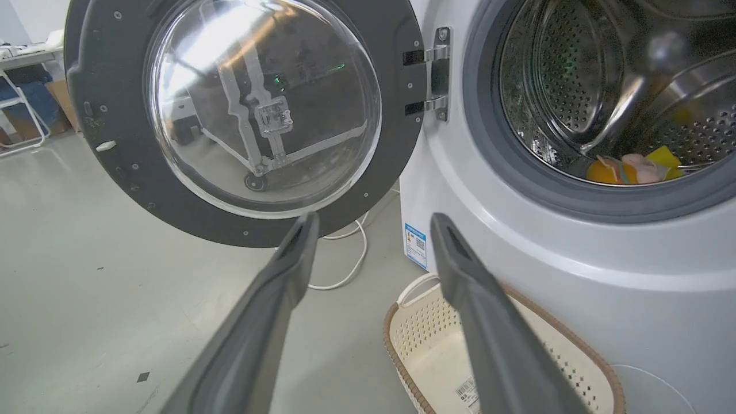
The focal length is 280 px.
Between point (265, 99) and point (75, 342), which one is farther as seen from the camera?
point (75, 342)

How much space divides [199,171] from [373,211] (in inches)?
27.19

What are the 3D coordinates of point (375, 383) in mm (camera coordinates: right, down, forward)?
(17, 336, 525)

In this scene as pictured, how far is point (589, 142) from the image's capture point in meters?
0.65

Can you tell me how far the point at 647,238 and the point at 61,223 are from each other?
185.3 centimetres

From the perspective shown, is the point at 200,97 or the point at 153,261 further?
the point at 153,261

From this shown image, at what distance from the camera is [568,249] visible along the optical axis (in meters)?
0.40

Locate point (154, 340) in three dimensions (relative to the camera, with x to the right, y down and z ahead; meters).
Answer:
(-0.508, 0.325, 0.659)

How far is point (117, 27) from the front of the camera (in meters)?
0.29

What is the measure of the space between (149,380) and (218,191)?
20.30 inches

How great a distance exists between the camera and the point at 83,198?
48.57 inches

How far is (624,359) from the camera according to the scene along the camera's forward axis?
373 mm

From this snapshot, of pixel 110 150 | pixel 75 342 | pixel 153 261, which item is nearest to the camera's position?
pixel 110 150

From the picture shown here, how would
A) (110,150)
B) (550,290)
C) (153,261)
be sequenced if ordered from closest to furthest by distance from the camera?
(110,150) < (550,290) < (153,261)

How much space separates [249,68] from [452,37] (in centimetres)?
29.2

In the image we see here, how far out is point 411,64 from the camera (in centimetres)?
41.5

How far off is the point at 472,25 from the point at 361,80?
0.627 feet

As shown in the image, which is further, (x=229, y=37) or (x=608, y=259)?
(x=608, y=259)

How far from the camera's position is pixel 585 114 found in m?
0.63

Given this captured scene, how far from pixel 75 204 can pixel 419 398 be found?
5.350ft

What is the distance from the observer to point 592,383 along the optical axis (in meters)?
0.37

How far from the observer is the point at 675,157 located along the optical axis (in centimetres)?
46.7

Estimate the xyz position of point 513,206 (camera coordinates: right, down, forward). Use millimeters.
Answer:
(234, 1, 446)
